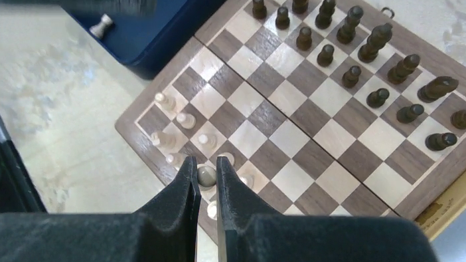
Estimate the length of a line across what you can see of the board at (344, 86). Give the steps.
True size ~ 14.1 cm
Edge pixels: (305, 132), (399, 24)
Size in pixels = sqrt((399 - 305)**2 + (132 - 24)**2) = 143 px
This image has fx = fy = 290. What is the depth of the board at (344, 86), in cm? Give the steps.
Distance = focal length * true size / size in pixels = 290 * 14.1 / 143 = 28.6 cm
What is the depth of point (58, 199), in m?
0.38
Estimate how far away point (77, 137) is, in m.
0.38
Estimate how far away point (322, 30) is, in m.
0.30
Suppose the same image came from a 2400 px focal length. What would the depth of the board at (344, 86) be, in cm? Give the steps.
Distance = focal length * true size / size in pixels = 2400 * 14.1 / 143 = 236.6 cm
